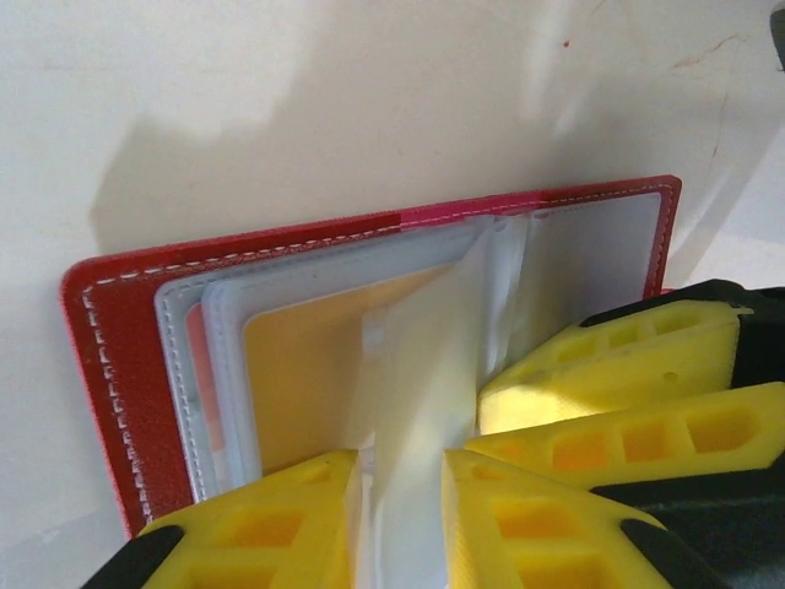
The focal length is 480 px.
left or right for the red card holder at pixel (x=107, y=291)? left
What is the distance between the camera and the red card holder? about 0.069m
